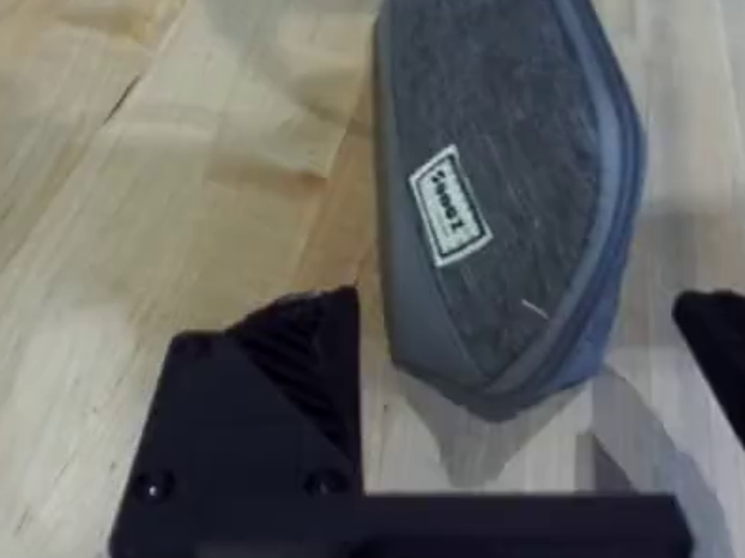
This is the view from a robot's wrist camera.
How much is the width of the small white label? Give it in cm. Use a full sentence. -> A gripper closing on the small white label needs an opening of about 1.7 cm.
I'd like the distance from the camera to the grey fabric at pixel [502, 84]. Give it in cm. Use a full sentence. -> The depth of the grey fabric at pixel [502, 84] is 20.5 cm.
